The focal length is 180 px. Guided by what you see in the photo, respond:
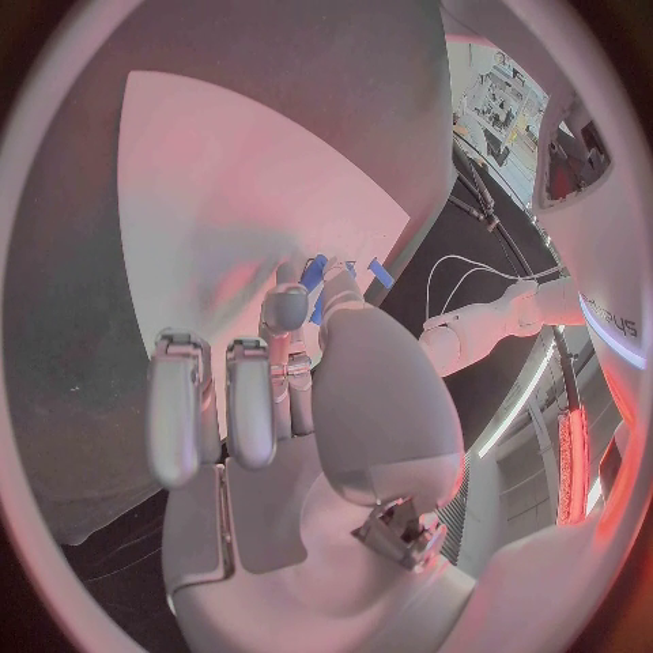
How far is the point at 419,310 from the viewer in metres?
0.727

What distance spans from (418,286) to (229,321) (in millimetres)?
763

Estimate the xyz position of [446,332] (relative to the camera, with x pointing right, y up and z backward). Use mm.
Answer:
(278, -12, -348)

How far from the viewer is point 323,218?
13.8 cm

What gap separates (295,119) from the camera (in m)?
0.070

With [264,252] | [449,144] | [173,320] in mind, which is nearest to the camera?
[173,320]

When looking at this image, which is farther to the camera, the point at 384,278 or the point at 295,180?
the point at 384,278

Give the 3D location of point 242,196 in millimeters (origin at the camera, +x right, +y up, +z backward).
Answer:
(-39, 53, -80)

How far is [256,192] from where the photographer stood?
0.276ft

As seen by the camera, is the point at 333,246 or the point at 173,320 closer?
the point at 173,320

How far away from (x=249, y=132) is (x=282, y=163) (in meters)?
0.025

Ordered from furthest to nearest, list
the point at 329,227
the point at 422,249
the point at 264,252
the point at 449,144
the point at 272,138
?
the point at 422,249 > the point at 449,144 > the point at 329,227 > the point at 264,252 > the point at 272,138

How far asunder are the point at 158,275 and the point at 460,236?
0.850m

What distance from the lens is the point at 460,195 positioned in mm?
541

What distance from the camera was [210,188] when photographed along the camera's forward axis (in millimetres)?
65

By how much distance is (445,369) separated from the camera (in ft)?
1.113

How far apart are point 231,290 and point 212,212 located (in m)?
0.049

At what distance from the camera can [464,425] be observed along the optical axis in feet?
2.750

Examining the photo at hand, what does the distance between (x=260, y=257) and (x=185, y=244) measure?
0.169 ft

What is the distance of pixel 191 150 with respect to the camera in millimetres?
49

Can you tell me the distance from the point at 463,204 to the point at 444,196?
7.38 inches

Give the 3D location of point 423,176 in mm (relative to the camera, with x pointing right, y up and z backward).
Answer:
(170, 197, -236)
